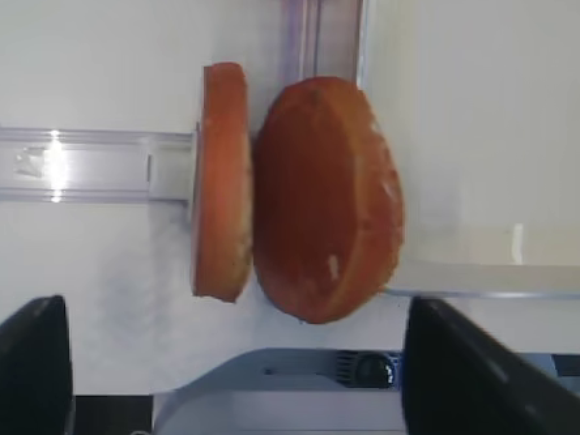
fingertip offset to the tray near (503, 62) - Right: 132 millimeters, up: 7 millimeters, forward: 207 millimeters
